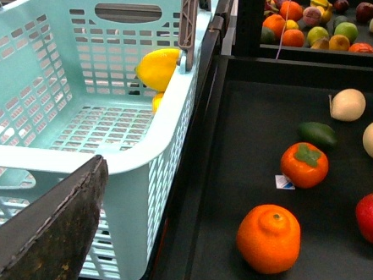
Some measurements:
distance from fingertips to the basket near <68, 156>? [inches]

around 4.7 in

How far are the tips of the gripper jaws from the lemon near <159, 69>? [inches]

around 15.4 in

How far should I advance the hand so its fingertips are level with the orange near <268, 237>? [inches]

around 8.5 in

Vertical offset of the orange near <268, 237> w.r.t. gripper axis, end-effector frame. [inches]

12.3 in down

